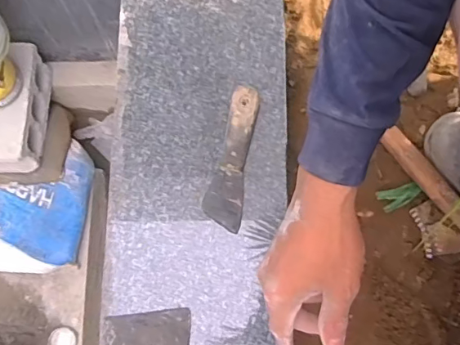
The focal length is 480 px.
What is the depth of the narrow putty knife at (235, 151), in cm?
56.2
